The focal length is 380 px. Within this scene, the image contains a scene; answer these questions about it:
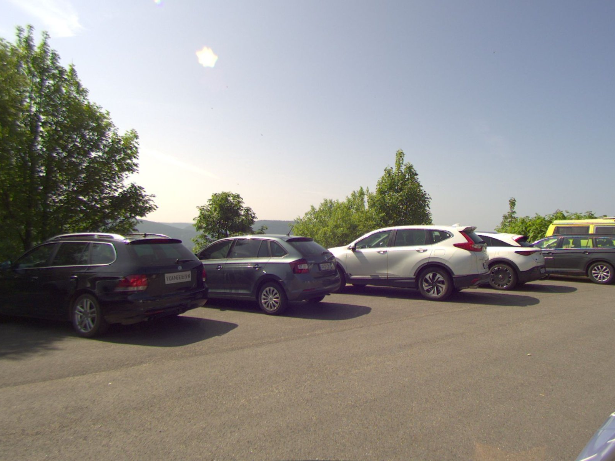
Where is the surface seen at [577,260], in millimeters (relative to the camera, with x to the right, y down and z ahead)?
(8211, 867, 11396)

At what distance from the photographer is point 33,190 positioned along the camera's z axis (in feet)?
42.6

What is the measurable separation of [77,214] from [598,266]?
18.1 metres

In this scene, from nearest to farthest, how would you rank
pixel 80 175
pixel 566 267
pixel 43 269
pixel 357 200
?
pixel 43 269 < pixel 566 267 < pixel 80 175 < pixel 357 200

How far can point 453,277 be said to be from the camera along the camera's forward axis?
8347mm

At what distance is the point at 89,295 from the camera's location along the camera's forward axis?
5.64m

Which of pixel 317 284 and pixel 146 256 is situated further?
pixel 317 284

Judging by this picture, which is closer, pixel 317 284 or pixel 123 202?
pixel 317 284

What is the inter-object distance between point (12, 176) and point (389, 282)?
44.4ft

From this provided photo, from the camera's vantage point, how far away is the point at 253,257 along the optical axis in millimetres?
7301

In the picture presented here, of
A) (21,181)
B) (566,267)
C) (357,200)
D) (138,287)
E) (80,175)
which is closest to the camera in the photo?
(138,287)

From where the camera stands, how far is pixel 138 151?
54.2ft

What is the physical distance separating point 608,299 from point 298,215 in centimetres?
1075

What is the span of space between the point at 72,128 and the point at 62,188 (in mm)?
2158

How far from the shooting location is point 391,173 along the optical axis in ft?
57.4

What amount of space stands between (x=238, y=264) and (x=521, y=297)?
616 centimetres

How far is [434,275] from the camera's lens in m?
8.38

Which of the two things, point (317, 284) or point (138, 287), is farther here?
point (317, 284)

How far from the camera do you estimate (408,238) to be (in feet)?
32.0

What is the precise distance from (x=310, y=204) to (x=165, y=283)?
12.8m

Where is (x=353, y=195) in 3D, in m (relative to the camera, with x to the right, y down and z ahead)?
(2.25, -1.63, 18.53)

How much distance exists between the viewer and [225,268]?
7.58 metres

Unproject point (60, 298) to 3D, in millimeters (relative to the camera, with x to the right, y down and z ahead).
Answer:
(-3748, 994, 5903)
